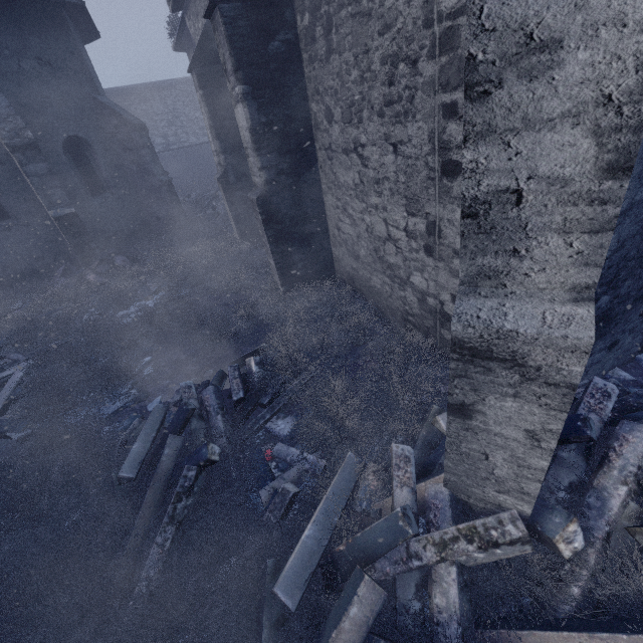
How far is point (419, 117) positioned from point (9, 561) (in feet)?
18.6

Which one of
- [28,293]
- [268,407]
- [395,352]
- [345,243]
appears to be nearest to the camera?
[268,407]

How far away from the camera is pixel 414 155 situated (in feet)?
11.5

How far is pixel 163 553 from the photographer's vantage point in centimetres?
280

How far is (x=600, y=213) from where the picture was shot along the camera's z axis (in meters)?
1.34

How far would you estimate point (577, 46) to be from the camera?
111cm

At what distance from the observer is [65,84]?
394 inches

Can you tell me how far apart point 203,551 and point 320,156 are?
5648 millimetres

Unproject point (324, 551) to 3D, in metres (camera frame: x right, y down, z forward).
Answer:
(0.02, 1.85, 2.58)

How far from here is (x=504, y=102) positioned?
1.27 m

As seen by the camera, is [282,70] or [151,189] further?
[151,189]

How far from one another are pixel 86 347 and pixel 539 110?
26.1 ft

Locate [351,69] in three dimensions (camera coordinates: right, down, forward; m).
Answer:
(0.36, -3.09, 3.95)

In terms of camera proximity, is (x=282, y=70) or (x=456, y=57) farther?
(x=282, y=70)

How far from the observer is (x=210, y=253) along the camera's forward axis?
9805 millimetres

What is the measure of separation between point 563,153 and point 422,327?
3439mm

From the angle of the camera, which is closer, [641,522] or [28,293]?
[641,522]

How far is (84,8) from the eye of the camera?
32.4ft

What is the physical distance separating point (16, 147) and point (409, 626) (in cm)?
1253

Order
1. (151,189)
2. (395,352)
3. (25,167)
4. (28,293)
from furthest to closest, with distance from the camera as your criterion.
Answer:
(151,189) → (28,293) → (25,167) → (395,352)

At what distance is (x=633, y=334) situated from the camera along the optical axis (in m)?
3.78

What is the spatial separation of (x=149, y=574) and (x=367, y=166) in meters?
5.04

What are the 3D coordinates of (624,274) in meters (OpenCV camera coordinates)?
(2.90, -0.45, 3.08)
